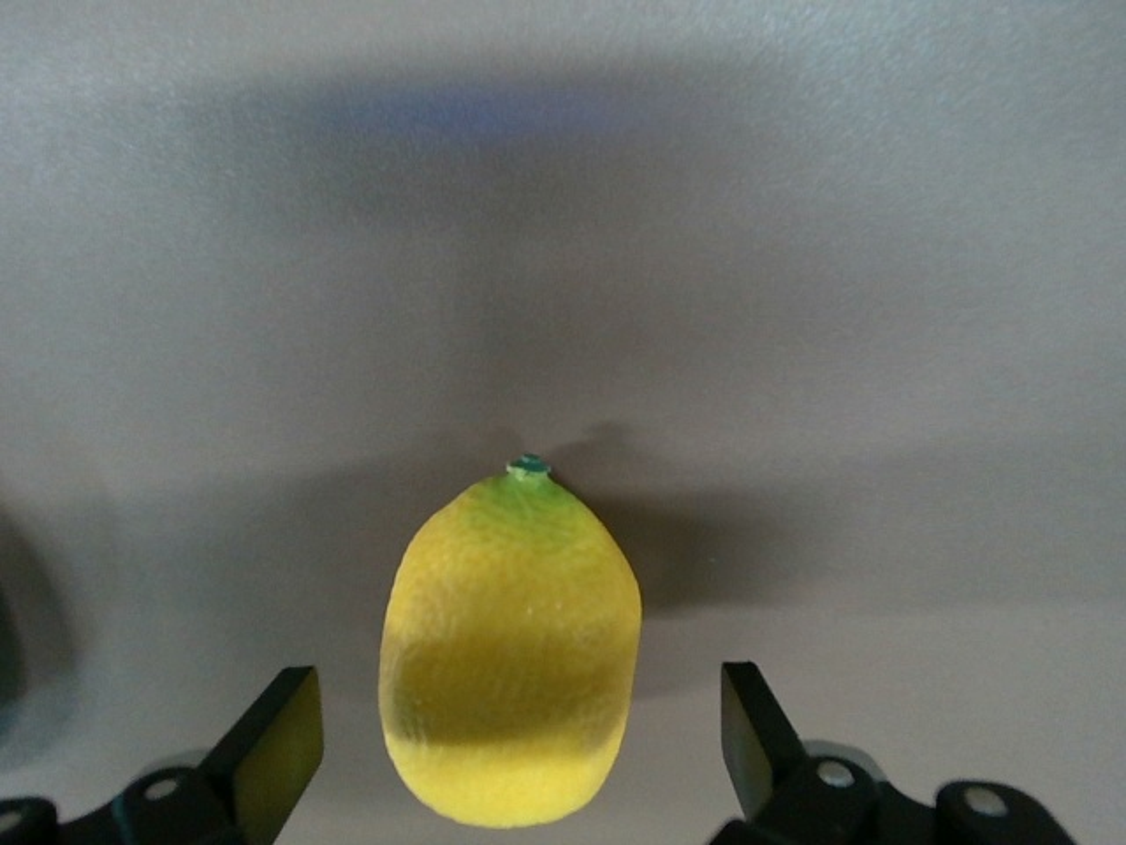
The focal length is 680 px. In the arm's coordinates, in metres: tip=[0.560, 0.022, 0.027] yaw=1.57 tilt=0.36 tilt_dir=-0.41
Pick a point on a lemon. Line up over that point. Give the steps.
Lemon: pixel (511, 661)
Going straight down, the gripper lands at: (522, 673)
Error right in the image ≈ 0.000 m
Error up in the image ≈ 0.016 m
Image right, in the arm's axes = (cos(yaw), sin(yaw)) = (cos(1.57), sin(1.57)) = (0.001, 1.000)
Image up, in the arm's axes = (-sin(yaw), cos(yaw)) = (-1.000, 0.001)
Move = error right · image right + error up · image up = 0.000 · (0.001, 1.000) + 0.016 · (-1.000, 0.001) = (-0.016, 0.000) m
New position = tip + move = (0.560, 0.022) + (-0.016, 0.000) = (0.544, 0.022) m
Length of the move = √((-0.016)² + 0.000²) = 0.016 m
Lined up before the move (within 0.02 m)? 0.016 < 0.02, so yes
